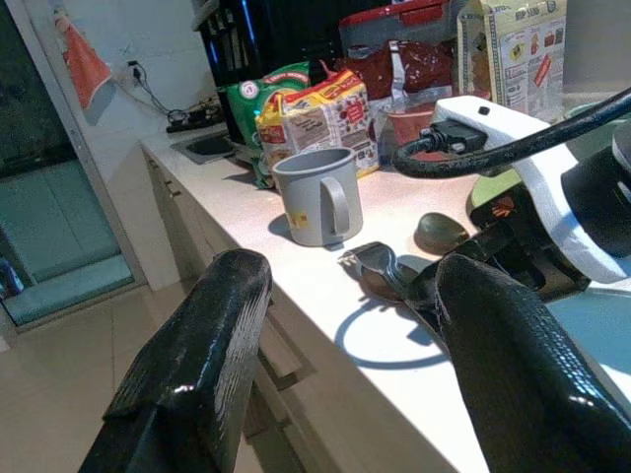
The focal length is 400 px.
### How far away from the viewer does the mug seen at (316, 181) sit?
The range from the camera to the mug seen at (316, 181) is 0.367 meters.

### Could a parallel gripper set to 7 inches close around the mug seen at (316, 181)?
yep

